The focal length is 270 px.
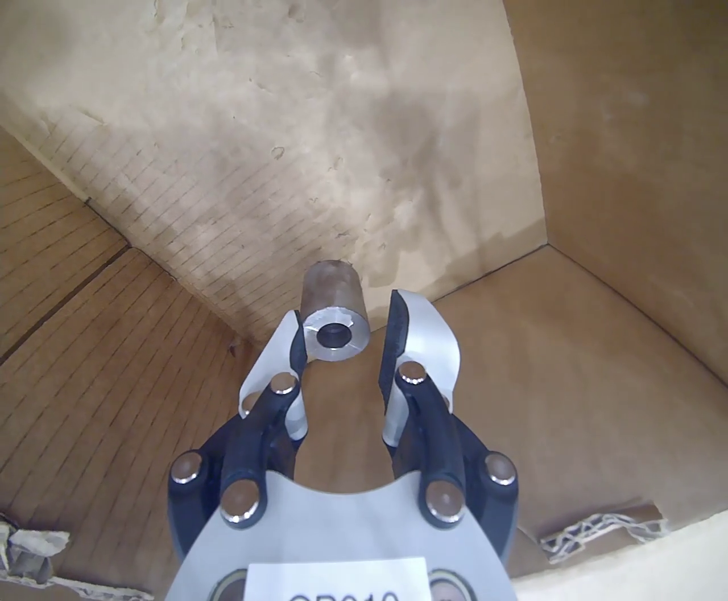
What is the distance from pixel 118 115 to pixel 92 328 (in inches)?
3.95

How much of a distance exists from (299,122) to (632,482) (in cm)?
20.0

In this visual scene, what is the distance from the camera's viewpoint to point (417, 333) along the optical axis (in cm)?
9.9

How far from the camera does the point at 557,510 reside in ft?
0.321

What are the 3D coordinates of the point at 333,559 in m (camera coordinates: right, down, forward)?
(-0.004, 0.050, 0.053)

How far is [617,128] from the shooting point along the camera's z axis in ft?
0.303

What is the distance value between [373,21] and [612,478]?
202 millimetres

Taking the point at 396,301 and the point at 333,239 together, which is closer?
the point at 396,301

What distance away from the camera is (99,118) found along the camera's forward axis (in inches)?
4.61

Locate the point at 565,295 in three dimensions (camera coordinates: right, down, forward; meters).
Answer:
(0.120, -0.005, 0.152)

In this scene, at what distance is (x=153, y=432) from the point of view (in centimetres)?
12.7

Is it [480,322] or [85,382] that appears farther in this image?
[480,322]

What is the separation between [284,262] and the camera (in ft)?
0.572

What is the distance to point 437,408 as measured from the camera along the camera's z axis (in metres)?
0.081

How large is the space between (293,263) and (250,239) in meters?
0.029

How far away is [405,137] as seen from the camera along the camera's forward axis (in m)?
0.134

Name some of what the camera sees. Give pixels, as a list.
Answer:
- short metal cylinder (333,296)

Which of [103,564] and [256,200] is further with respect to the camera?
[256,200]
